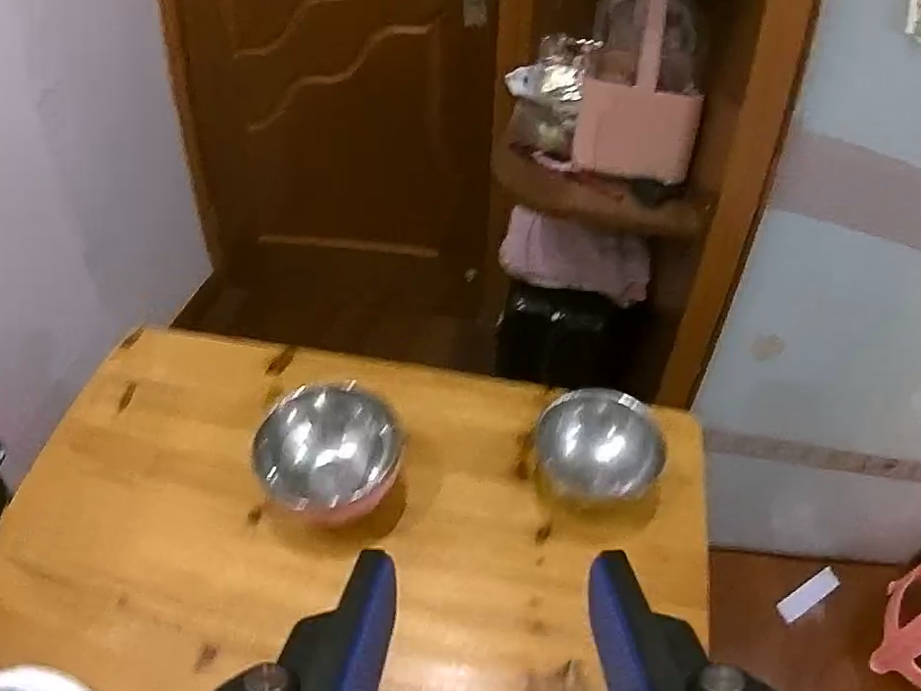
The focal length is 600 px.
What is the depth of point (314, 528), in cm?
48.1
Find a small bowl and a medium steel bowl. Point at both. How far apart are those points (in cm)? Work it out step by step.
Small bowl: pixel (328, 448), depth ~ 48.9 cm
Medium steel bowl: pixel (600, 448), depth ~ 50.7 cm
Gap in the image plane ~ 22.9 cm
Depth gap = 50.7 - 48.9 = 1.8 cm
Straight-line distance = sqrt(gap in the image plane**2 + depth gap**2) = sqrt(22.9**2 + 1.8**2) = 23.0 cm
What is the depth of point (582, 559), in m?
0.474
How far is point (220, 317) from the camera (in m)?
1.673
